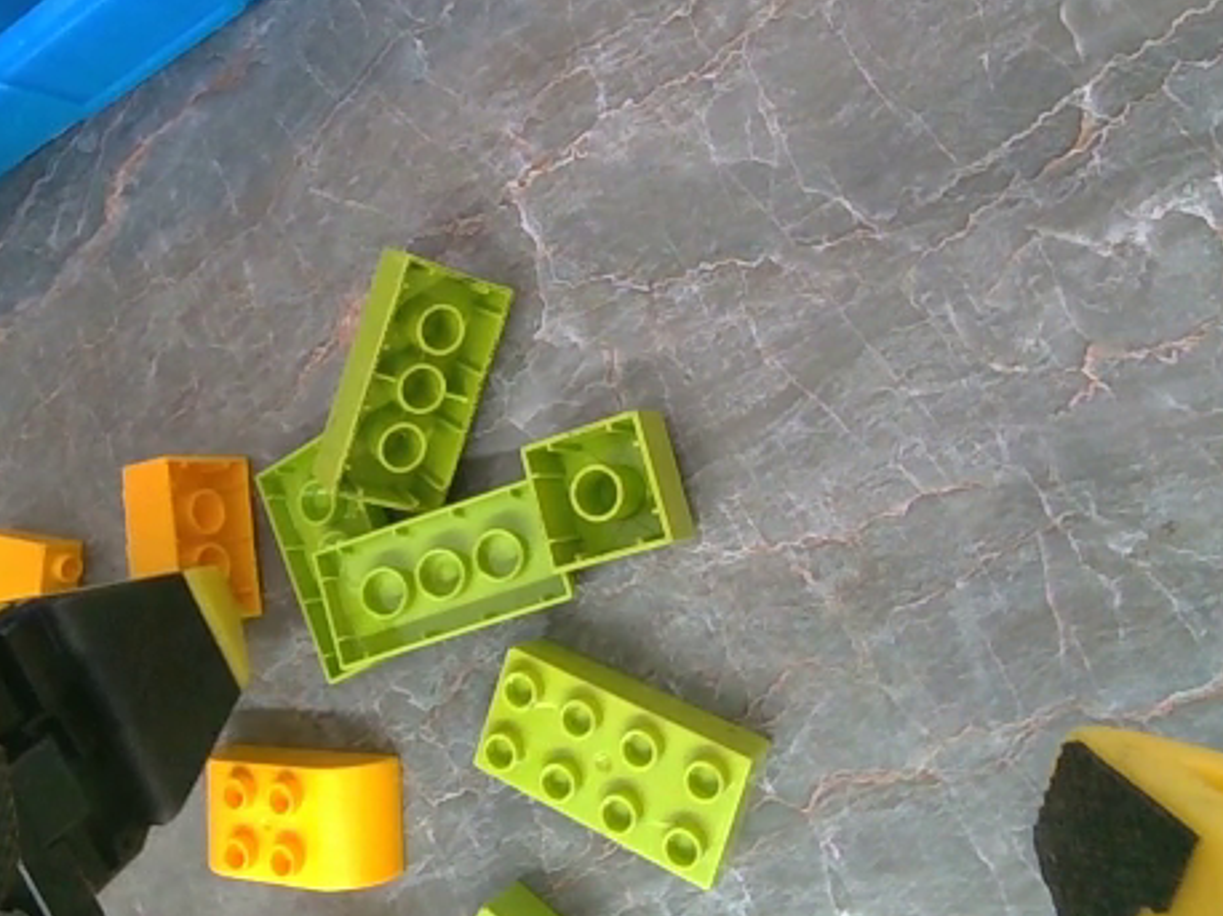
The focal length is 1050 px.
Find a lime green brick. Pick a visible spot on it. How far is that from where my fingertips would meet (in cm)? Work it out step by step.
Where the fingertips would meet: pixel (525, 773), depth ≈ 9.3 cm
Lime green brick: pixel (650, 770), depth ≈ 23.7 cm
Ahead = object depth − fingertip depth = 23.7 − 9.3 = 14.4 cm
Right of the fingertips ≈ 2.9 cm
Down from the fingertips ≈ 5.4 cm
Total distance = √(ahead² + right² + down²) = √(14.4² + 2.9² + 5.4²) = 15.7 cm
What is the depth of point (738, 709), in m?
0.249
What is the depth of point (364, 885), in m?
0.275
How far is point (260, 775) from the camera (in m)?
0.287
